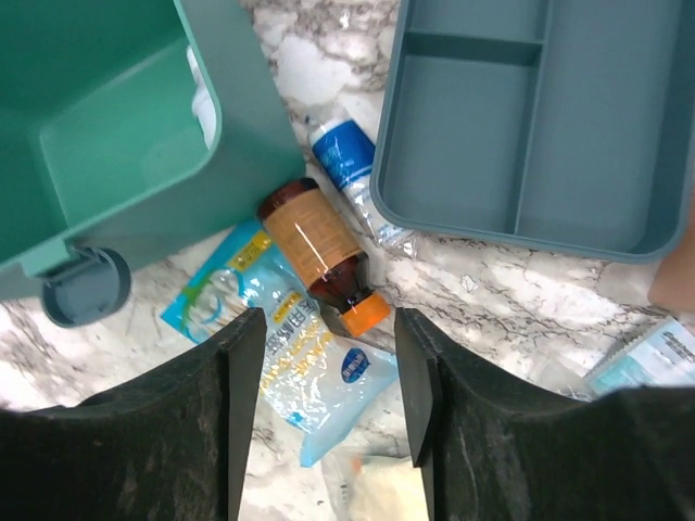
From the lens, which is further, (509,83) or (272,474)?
(272,474)

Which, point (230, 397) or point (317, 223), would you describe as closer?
point (230, 397)

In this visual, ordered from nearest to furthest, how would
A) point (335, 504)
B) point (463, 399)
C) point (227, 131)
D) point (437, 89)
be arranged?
point (463, 399)
point (227, 131)
point (437, 89)
point (335, 504)

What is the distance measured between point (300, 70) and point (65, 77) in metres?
0.17

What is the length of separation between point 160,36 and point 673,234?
344mm

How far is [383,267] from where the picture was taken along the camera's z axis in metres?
0.28

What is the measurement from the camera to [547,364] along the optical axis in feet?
0.85

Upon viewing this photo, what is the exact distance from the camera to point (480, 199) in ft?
0.81

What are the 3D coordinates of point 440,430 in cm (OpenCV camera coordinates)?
(1.7, 3.2, 8.2)

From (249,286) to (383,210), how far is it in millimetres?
111

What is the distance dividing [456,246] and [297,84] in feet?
0.51

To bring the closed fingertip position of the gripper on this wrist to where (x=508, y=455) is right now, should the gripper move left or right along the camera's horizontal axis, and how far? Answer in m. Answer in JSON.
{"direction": "right", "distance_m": 0.026}

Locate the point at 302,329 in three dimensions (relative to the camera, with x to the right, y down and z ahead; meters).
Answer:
(-0.029, 0.041, 0.263)

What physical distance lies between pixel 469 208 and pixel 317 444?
16.4cm

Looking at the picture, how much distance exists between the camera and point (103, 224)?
0.19m

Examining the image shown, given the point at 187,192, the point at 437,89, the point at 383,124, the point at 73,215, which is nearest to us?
the point at 187,192

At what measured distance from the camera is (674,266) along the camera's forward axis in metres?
0.23

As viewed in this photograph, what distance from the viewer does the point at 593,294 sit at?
25.4cm

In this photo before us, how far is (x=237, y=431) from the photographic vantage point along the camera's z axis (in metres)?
0.10

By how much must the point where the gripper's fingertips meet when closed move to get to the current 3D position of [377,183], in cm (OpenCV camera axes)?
(2.1, -5.9, 7.6)

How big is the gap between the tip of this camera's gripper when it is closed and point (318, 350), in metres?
0.11

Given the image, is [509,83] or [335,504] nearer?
[509,83]

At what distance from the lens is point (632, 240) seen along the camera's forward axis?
23.6cm

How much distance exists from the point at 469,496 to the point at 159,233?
223 mm

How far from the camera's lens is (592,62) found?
0.24 m

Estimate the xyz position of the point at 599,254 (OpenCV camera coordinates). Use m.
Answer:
(0.126, -0.004, 0.213)

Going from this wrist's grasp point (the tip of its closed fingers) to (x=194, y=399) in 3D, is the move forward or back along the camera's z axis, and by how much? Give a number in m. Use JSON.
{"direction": "back", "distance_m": 0.073}
